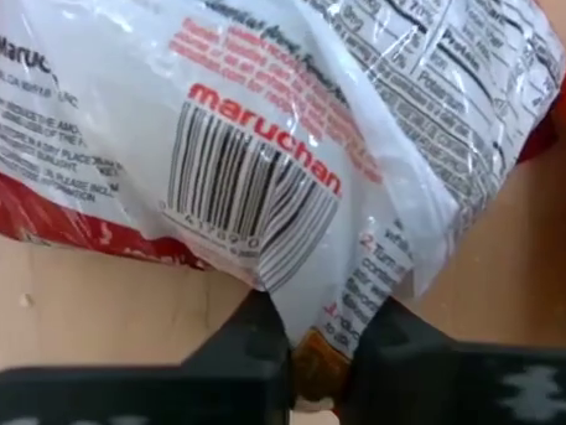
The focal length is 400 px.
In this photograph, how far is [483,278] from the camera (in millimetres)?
122

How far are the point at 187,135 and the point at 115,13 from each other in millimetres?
25

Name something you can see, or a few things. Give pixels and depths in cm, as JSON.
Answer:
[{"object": "red packet", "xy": [234, 130], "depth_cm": 7.0}]

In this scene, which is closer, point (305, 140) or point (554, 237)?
point (305, 140)

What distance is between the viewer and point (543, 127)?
0.117 metres

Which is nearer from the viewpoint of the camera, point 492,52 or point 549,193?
point 492,52

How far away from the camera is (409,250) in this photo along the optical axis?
76mm

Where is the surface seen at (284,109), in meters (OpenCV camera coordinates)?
(0.000, -0.018, 0.071)

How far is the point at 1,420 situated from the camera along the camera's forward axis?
36mm

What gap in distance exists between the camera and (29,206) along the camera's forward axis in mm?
79

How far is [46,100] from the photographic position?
0.072 m

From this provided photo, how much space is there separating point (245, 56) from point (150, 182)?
29 mm

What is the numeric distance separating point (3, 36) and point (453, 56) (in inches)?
3.34

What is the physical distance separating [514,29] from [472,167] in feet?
0.108

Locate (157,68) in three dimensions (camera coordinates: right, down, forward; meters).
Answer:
(-0.022, -0.025, 0.069)

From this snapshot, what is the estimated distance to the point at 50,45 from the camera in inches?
2.71

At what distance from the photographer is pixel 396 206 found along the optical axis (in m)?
0.074
